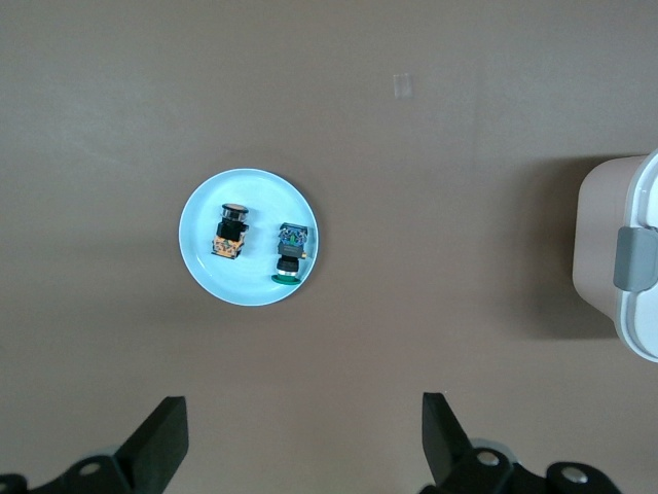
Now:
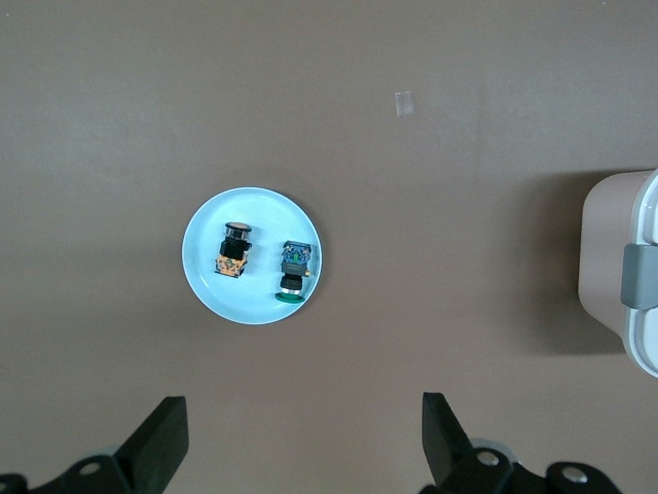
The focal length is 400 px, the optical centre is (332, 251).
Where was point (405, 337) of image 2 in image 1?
[401, 320]
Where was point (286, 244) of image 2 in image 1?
[283, 226]
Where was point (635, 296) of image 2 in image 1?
[628, 279]
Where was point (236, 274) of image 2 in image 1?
[233, 255]
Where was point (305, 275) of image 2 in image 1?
[302, 257]
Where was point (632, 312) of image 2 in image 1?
[624, 295]
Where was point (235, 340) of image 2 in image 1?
[232, 321]
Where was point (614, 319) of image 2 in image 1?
[606, 302]
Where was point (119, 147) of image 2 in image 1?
[116, 127]
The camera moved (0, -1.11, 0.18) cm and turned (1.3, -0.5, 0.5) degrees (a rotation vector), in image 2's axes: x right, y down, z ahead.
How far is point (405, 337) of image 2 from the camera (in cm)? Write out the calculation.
Same point in image 1: (401, 320)
Lens distortion: small
With the camera's turn undone = (401, 320) rotated by (-1.3, 0.5, -0.5) degrees = (406, 329)
Shift in y = 329 − 337 = -8 px, too small to triangulate
Depth by eye ≈ 55.9 cm
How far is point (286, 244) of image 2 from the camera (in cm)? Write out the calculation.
Same point in image 1: (283, 226)
Lens distortion: small
With the camera's turn undone = (283, 226) rotated by (-1.3, 0.5, -0.5) degrees = (286, 236)
Shift in y = 236 − 244 = -8 px, too small to triangulate
Depth by eye ≈ 51.9 cm
